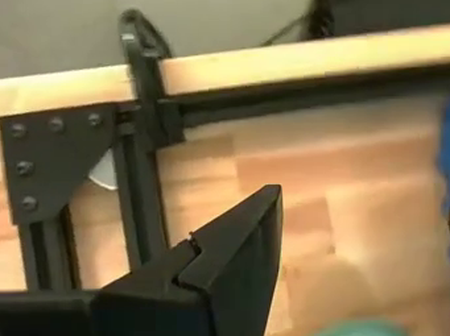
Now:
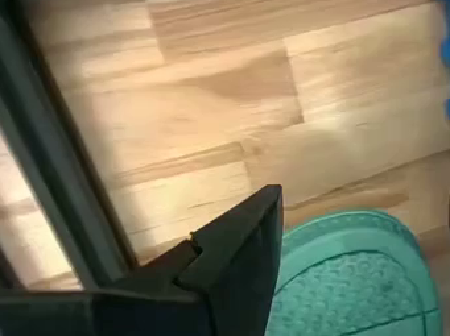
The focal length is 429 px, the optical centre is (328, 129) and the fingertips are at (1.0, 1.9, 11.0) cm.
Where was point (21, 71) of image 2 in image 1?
[150, 195]
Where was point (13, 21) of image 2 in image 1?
[153, 164]
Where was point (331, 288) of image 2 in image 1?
out of view
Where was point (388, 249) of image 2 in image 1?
out of view
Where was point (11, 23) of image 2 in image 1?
[152, 165]
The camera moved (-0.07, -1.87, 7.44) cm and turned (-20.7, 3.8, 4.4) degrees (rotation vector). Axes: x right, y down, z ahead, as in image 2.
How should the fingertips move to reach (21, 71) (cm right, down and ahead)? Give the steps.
In image 1: (150, 195)
Lens distortion: small
Corrected for the turn = (150, 195) rotated by (20.7, -3.8, -4.4) degrees = (114, 53)
Parallax in x = 114 - 21 = 93 px
Pixels from centre = 114 - 328 = -214 px
Depth = (focal length * move right - pixels from centre * move ahead) / parallax = (429 * (-0.07) - (-214) * 7.44) / 93 = (-30.03 - (-1592.16)) / 93 = 1562.13 / 93 = 16.8 cm
Right of the camera ≈ -12.2 cm
Down from the camera ≈ -2.3 cm
Offset = (right, down, depth) - fingertips = (-12.2, -2.3, 16.8) - (1.0, 1.9, 11.0) = (-13.2, -4.2, 5.8) cm
Is that point where the fingertips would close? no
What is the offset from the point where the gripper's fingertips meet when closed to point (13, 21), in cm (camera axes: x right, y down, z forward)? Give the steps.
In image 1: (153, 164)
Lens distortion: small
Corrected for the turn = (153, 164) rotated by (20.7, -3.8, -4.4) degrees = (110, 20)
Parallax in x = 110 - 13 = 97 px
Pixels from centre = 110 - 328 = -218 px
Depth = (focal length * move right - pixels from centre * move ahead) / parallax = (429 * (-0.07) - (-218) * 7.44) / 97 = (-30.03 - (-1621.92)) / 97 = 1591.89 / 97 = 16.4 cm
Right of the camera ≈ -12.2 cm
Down from the camera ≈ -4.2 cm
Offset = (right, down, depth) - fingertips = (-12.2, -4.2, 16.4) - (1.0, 1.9, 11.0) = (-13.2, -6.1, 5.4) cm
Is that point where the fingertips would close? no
